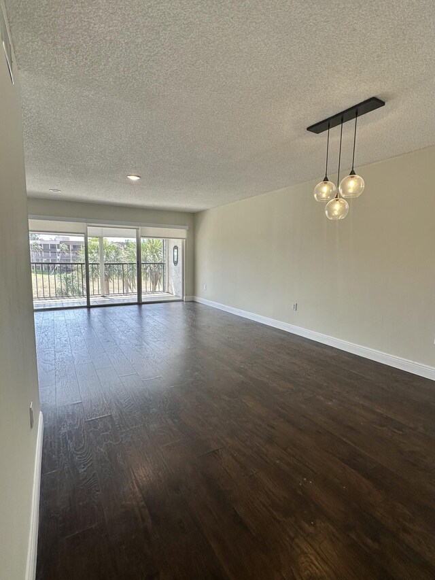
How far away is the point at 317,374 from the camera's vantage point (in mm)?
3127

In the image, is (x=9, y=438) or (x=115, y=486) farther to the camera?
(x=115, y=486)

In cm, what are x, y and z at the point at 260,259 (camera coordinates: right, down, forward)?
(84, -59, 542)

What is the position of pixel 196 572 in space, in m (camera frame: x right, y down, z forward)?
(-0.09, 1.19, 1.18)

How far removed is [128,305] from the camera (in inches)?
276

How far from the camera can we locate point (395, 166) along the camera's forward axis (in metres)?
3.26

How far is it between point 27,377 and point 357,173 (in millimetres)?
4106

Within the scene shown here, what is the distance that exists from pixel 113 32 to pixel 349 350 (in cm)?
402

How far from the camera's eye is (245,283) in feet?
19.4

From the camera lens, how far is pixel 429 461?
6.04ft

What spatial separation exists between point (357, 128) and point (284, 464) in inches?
111

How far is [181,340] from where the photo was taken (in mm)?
4297

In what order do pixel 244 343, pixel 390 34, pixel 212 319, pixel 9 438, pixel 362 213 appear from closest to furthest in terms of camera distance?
1. pixel 9 438
2. pixel 390 34
3. pixel 362 213
4. pixel 244 343
5. pixel 212 319

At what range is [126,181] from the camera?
4.52 metres

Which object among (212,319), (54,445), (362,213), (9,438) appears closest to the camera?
(9,438)

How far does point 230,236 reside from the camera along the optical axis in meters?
6.29

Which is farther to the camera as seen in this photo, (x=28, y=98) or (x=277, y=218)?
(x=277, y=218)

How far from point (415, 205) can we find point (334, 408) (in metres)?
2.38

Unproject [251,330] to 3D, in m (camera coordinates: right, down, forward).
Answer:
(0.61, 0.72, 4.94)

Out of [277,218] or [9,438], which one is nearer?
[9,438]

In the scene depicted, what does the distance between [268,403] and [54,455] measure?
1.69 metres

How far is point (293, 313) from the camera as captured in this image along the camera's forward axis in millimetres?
4773

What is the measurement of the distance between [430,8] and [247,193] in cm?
398
